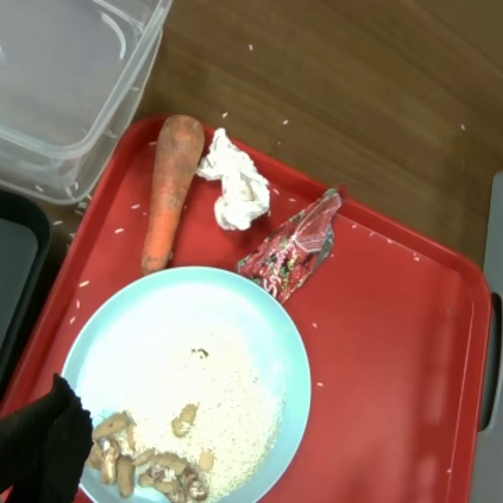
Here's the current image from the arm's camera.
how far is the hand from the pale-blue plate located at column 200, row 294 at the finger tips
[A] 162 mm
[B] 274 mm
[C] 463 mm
B
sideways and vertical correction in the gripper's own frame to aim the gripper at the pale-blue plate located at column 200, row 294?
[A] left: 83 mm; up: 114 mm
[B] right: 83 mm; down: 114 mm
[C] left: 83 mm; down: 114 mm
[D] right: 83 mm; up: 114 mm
C
